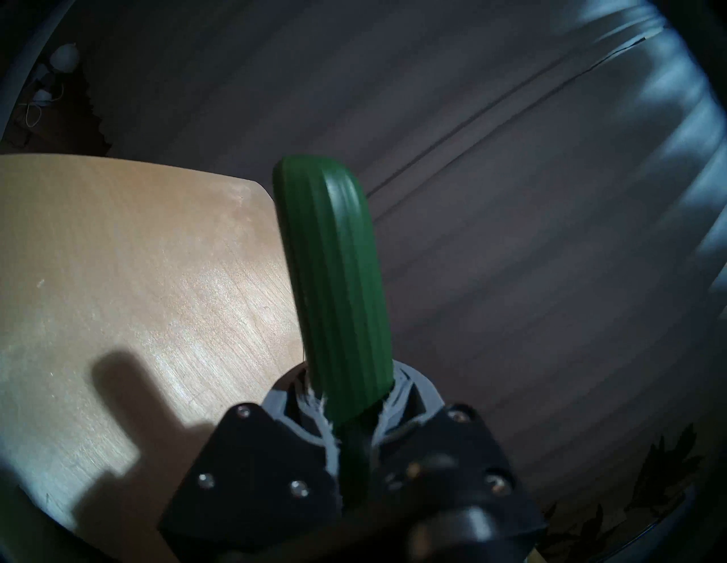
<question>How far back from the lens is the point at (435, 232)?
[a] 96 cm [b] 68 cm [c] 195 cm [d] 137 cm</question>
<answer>[a] 96 cm</answer>
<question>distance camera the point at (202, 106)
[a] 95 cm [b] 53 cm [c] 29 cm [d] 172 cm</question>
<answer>[a] 95 cm</answer>
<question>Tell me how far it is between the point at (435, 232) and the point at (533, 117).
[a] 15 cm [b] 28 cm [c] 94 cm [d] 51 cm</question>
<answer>[d] 51 cm</answer>
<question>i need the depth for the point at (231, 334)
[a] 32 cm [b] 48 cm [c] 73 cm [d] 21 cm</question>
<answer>[d] 21 cm</answer>
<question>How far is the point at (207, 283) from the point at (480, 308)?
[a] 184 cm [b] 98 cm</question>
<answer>[b] 98 cm</answer>
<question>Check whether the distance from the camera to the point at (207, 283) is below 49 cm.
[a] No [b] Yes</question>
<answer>[b] Yes</answer>
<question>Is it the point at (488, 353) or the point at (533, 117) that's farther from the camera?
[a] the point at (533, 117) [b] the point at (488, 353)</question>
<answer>[b] the point at (488, 353)</answer>
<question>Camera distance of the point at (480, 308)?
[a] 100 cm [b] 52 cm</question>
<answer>[a] 100 cm</answer>
